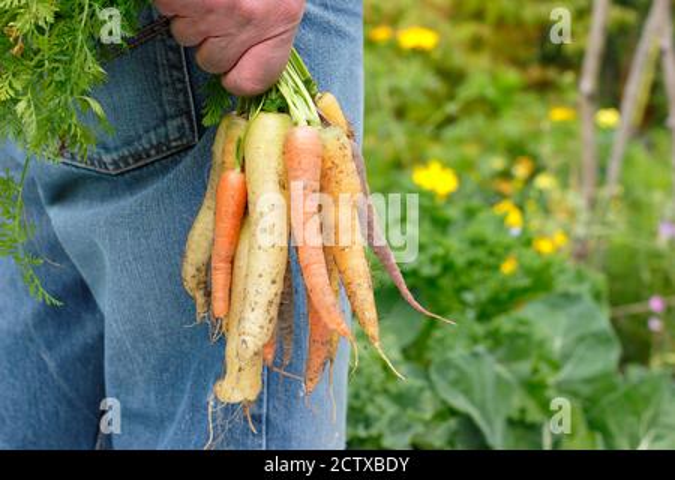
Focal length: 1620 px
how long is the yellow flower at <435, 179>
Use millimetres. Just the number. 64
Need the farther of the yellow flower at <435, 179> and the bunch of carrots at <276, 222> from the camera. yellow flower
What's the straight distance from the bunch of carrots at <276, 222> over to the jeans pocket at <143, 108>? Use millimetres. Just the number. 129
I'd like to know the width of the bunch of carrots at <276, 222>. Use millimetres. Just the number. 136
